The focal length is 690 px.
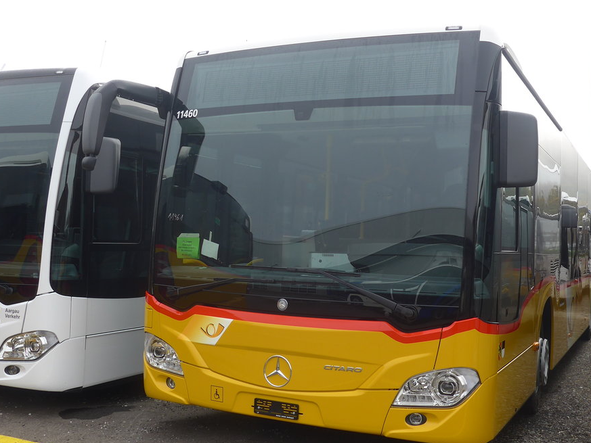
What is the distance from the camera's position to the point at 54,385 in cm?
563

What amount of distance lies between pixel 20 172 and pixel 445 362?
3.86 meters

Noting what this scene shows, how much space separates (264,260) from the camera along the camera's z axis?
14.9 ft

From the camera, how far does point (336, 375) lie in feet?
14.0

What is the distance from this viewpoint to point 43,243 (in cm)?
563

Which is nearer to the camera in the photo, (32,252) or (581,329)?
(32,252)

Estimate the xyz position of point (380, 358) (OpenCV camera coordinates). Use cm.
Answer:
(51, 83, 414)

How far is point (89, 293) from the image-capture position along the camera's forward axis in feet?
19.2

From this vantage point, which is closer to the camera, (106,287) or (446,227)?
(446,227)

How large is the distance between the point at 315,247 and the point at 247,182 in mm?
695

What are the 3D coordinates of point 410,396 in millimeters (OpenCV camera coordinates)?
(691, 1052, 4099)

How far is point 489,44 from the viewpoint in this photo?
4276 mm

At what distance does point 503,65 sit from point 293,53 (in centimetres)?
143

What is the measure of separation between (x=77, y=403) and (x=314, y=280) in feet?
10.2

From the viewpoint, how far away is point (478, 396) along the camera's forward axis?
4079mm

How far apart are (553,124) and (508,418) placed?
353 cm

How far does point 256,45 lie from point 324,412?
2.62 metres

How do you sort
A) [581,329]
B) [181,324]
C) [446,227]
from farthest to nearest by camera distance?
1. [581,329]
2. [181,324]
3. [446,227]

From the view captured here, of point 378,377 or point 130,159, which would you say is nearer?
point 378,377

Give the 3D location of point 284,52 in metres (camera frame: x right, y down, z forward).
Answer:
(-0.08, -1.19, 4.83)

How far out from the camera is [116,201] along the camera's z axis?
6.17m

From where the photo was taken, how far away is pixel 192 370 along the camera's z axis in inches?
187

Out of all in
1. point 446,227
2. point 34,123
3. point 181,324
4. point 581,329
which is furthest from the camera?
point 581,329
